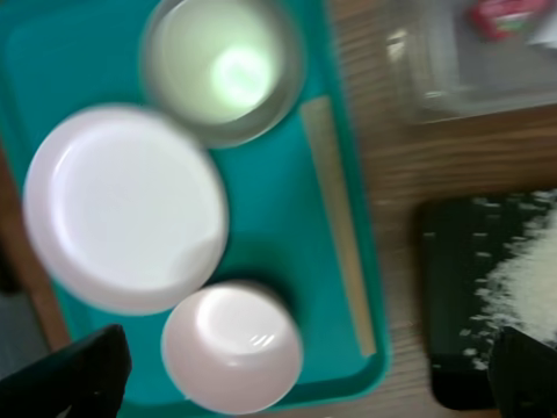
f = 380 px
Would someone who claims the white bowl at x=127, y=213 lies left of the image centre be mistaken? -> no
Which side edge, right or left, could the white bowl at x=127, y=213 reach with the shorter sideways trip? -> left
